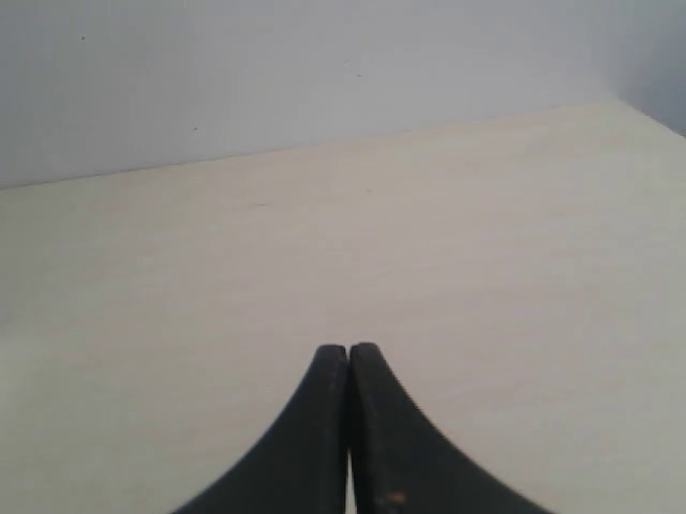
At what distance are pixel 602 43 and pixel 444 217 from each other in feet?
1.124

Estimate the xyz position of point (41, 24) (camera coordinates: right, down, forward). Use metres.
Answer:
(-0.328, -0.233, 0.582)

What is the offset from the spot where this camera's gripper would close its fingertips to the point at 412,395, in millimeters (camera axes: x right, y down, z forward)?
(43, 67, 215)

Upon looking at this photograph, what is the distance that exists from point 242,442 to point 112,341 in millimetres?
154

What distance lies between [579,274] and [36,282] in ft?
1.551

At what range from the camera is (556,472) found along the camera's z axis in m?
0.284

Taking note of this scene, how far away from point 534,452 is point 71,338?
1.127ft

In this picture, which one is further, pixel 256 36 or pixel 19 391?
pixel 256 36

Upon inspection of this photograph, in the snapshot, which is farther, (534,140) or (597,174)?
(534,140)

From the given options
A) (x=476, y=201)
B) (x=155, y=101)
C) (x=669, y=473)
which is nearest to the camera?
(x=669, y=473)

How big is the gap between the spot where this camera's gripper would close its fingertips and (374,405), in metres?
0.033

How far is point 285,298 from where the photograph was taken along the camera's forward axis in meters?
0.431

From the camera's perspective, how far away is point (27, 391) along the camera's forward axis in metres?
0.376

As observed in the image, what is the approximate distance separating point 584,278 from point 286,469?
1.292 ft

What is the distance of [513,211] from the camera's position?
0.503 meters

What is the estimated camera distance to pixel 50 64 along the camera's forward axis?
60.7 centimetres

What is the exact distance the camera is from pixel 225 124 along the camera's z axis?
66.6 cm

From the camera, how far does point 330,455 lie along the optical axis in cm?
7.4

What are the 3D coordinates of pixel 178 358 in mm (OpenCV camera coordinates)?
(-119, 88, 387)

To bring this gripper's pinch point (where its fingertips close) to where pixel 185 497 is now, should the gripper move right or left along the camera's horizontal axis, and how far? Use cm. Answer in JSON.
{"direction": "left", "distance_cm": 8.8}

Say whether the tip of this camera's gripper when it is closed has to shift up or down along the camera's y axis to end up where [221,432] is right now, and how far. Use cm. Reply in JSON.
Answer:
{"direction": "down", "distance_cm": 8.7}

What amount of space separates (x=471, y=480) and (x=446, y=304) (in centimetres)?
34.4

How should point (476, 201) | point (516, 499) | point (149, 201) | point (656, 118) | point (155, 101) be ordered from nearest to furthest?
point (516, 499) → point (476, 201) → point (149, 201) → point (155, 101) → point (656, 118)

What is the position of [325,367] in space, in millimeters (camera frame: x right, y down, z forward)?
(-3, 25, 102)

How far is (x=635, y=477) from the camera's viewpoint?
27.7 cm

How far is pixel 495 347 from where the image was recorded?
0.362m

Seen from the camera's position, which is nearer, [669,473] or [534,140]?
[669,473]
